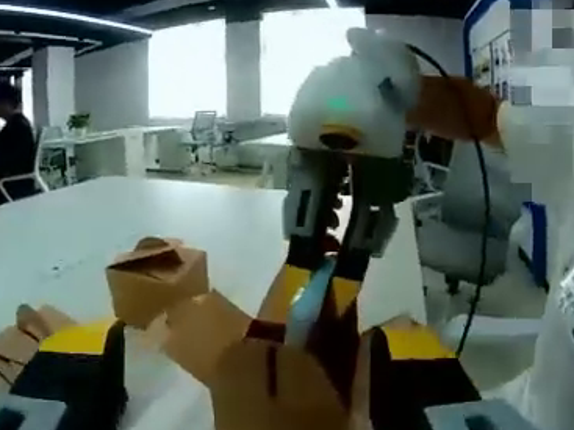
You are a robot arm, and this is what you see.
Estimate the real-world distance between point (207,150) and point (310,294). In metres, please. approximately 4.813m
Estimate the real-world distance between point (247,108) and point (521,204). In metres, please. approximately 4.033m
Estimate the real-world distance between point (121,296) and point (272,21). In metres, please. approximately 4.726m
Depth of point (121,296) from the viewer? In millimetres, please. approximately 360mm
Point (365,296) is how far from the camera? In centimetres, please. approximately 47.2cm
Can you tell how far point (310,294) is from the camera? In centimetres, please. approximately 20.4cm
